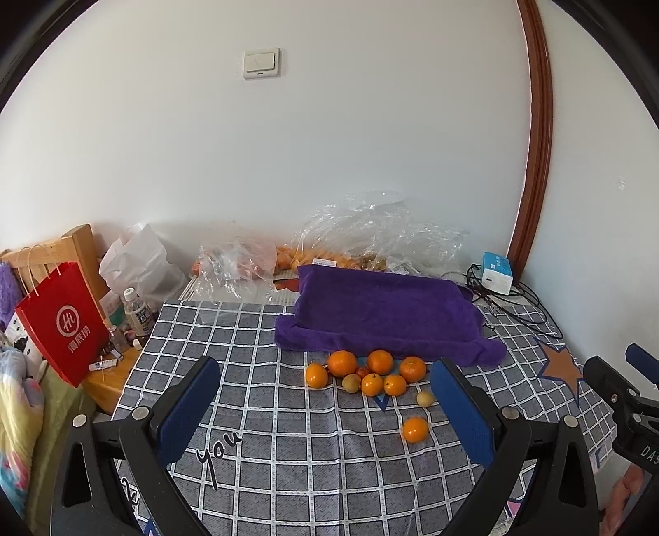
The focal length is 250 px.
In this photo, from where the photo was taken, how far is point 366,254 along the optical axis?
62.0 centimetres

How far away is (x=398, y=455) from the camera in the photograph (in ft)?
0.834

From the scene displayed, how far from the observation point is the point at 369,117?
50.4 centimetres

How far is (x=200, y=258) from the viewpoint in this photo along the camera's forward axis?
1.677 feet

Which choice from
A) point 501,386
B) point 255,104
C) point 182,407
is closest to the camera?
point 182,407

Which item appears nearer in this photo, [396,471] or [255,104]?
[396,471]

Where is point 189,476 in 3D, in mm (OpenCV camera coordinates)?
(-162, 225, 205)

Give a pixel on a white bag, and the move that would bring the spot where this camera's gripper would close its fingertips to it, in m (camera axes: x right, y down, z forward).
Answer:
(136, 260), offset (-0.467, -0.099, 0.367)

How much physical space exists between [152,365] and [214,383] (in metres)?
0.348

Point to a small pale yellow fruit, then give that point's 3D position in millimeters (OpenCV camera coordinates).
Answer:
(424, 399), at (138, 157, 310)

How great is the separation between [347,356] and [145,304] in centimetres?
47.2

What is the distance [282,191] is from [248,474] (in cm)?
59.0

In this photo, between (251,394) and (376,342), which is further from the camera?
(376,342)

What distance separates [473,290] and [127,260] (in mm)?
876

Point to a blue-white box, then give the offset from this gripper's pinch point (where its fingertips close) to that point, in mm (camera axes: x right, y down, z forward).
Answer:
[497,272], offset (449, -71, 420)

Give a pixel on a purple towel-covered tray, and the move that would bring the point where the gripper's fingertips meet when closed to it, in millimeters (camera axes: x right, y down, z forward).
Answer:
(383, 317), offset (111, 24, 343)

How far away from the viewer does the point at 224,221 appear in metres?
0.632

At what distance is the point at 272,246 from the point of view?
58.7cm

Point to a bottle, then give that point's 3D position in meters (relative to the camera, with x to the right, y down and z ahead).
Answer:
[138, 313], at (-0.423, 0.060, 0.459)

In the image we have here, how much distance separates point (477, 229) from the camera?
2.145 feet

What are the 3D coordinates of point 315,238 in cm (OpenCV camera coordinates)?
(-2.5, -11.7, 60.9)

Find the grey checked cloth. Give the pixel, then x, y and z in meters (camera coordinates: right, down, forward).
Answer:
(288, 453), at (-0.043, 0.197, 0.251)

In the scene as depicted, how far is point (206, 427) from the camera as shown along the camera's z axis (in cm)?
26.6
